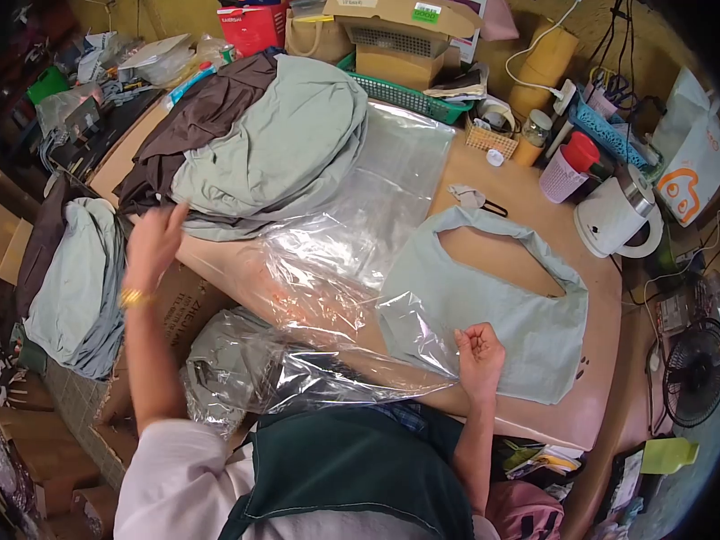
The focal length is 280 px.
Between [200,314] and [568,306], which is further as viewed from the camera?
[200,314]

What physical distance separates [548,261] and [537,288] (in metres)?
0.137

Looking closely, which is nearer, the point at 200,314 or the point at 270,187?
the point at 270,187

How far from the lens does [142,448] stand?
0.168 m

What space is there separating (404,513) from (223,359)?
0.839m

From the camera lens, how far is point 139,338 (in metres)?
0.241

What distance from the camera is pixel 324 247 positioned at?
0.450m

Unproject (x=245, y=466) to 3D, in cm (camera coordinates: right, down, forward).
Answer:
(-10.2, 18.5, 19.3)

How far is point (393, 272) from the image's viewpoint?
412mm

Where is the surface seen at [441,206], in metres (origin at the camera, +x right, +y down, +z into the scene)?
(0.155, -0.119, 0.496)

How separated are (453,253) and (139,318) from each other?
49.9 cm

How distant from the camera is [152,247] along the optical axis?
0.789 ft

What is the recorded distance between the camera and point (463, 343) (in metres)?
0.365

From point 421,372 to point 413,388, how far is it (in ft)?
0.101

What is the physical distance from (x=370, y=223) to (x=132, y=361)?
1.384 ft

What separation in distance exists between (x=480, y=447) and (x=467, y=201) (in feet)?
1.388

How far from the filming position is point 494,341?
1.130 feet

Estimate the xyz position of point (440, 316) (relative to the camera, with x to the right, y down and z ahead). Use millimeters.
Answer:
(122, 70, 401)

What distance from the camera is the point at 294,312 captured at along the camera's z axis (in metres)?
0.411

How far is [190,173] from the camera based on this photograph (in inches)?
15.54
